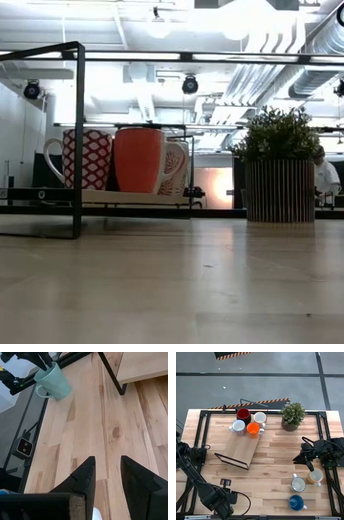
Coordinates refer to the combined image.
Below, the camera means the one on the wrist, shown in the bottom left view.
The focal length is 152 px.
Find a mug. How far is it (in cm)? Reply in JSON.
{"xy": [53, 380], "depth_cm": 47.3}
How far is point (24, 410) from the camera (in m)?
2.661
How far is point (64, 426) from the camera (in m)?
0.439
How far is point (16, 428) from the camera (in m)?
2.437
